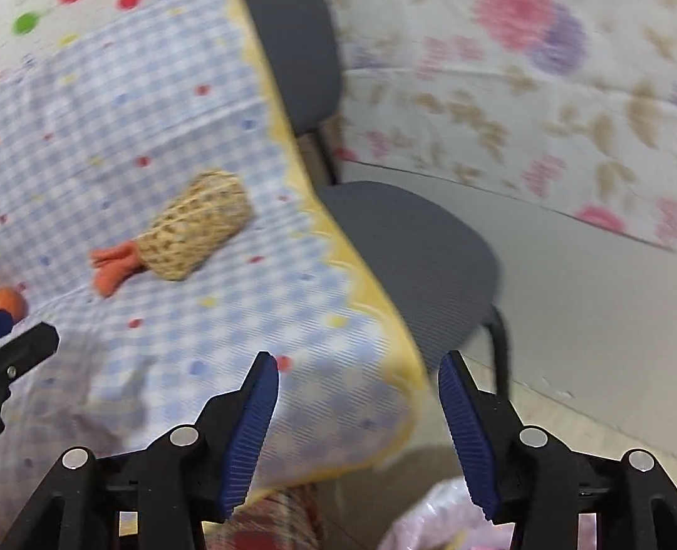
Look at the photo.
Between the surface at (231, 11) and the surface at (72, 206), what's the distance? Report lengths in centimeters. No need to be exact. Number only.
36
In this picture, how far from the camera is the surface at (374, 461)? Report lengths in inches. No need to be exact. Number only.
12
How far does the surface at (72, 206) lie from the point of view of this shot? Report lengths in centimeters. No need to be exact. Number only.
46
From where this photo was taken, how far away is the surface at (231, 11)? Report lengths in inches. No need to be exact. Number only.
18
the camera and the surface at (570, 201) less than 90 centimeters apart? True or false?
True.
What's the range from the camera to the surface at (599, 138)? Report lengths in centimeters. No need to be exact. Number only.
37
